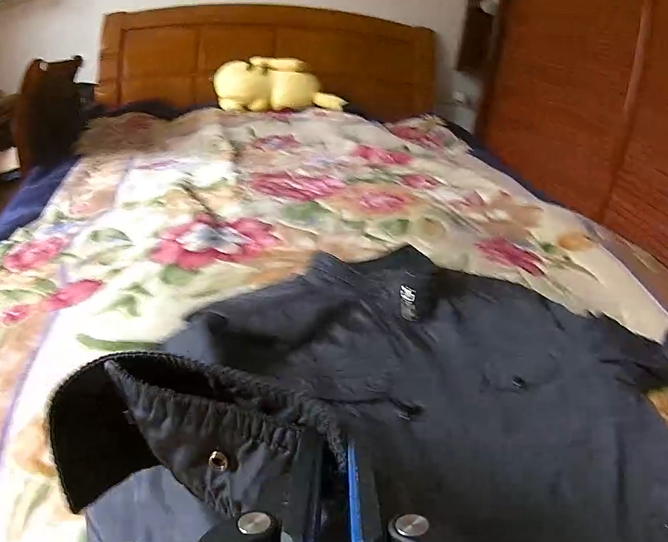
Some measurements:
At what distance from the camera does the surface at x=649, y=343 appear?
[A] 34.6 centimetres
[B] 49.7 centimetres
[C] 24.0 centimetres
B
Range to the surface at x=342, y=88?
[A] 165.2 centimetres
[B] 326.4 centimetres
A
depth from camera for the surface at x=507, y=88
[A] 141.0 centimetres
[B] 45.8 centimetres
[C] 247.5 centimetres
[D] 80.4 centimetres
A
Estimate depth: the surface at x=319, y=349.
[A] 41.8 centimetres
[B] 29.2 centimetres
A
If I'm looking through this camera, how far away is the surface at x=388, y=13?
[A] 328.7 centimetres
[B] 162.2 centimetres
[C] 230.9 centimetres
B
